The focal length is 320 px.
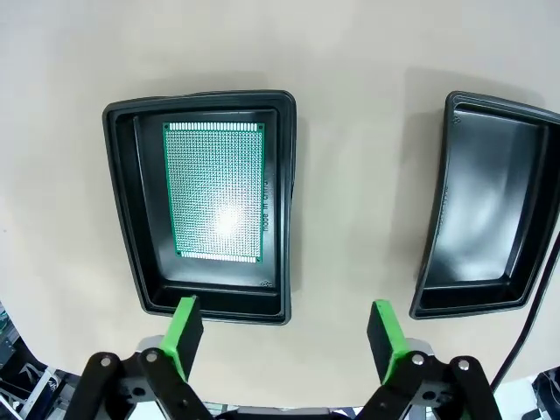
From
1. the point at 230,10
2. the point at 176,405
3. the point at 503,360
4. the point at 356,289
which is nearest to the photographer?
the point at 176,405

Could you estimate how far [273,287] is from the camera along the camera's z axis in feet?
0.92

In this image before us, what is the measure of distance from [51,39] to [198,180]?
0.656 feet

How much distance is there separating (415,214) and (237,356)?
0.793 ft

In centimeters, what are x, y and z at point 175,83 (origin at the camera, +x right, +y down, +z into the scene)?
(-7.8, -10.2, 21.2)

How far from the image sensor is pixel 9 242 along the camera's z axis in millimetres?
295

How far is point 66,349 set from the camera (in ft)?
1.22

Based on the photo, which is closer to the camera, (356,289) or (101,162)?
(101,162)

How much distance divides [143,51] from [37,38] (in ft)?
0.42

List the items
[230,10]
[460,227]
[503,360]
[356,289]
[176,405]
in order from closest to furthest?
[176,405] < [230,10] < [460,227] < [356,289] < [503,360]

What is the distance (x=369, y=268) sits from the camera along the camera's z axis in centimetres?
26.8

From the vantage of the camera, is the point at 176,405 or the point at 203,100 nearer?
the point at 176,405

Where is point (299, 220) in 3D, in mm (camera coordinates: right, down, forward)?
(17, 2, 253)

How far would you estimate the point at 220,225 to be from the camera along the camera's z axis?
0.26m

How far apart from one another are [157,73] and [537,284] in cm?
43.1

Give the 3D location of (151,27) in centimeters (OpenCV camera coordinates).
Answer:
(-9.7, -14.6, 19.3)

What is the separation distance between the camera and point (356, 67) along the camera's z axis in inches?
7.85

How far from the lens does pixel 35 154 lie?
242 millimetres

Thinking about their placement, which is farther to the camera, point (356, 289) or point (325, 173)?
point (356, 289)

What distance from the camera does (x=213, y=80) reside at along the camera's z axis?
210mm

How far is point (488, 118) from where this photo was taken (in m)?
0.20

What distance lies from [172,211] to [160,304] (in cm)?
9.0

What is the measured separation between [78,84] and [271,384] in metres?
0.39
